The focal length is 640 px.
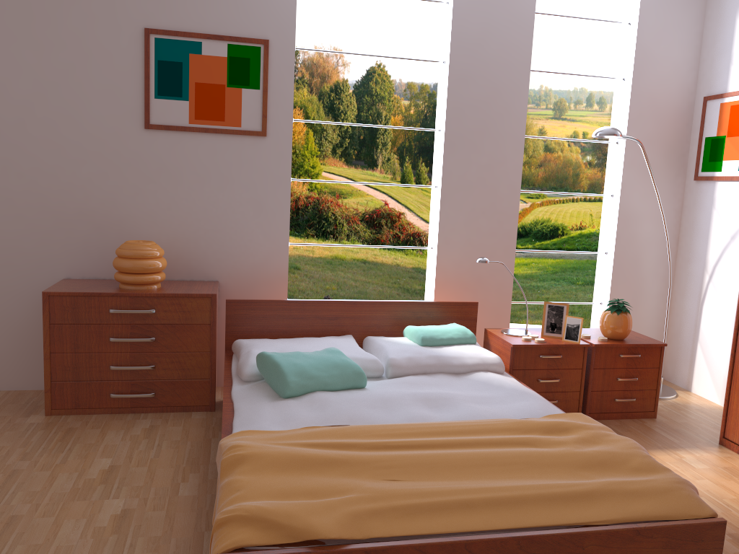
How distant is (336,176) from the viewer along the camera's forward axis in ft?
18.9

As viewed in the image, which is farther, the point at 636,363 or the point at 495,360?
the point at 636,363

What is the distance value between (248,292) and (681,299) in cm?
277

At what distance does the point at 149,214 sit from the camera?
349 cm

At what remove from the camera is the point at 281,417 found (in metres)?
2.43

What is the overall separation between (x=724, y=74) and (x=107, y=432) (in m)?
3.97

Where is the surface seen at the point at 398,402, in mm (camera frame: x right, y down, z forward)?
(120, 519, 2636)

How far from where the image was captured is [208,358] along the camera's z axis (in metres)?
3.27

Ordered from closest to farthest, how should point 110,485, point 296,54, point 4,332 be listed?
point 110,485 → point 4,332 → point 296,54

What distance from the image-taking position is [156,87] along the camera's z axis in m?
3.40

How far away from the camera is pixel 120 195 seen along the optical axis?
136 inches

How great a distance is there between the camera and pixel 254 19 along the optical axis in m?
3.46

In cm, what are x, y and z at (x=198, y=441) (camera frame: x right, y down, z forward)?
(-78, 75, 294)

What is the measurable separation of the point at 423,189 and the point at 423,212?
0.70 feet

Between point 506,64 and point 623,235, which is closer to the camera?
point 506,64

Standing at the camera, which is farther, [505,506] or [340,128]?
[340,128]

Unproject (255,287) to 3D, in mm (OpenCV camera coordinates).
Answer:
(-657, 60, 3673)

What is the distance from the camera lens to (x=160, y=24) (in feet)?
11.0

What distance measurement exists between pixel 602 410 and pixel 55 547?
268cm

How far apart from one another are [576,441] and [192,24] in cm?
279

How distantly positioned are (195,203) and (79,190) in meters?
0.60

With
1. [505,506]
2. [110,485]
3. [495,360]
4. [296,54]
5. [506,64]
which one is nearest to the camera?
[505,506]

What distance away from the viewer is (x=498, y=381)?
298 cm
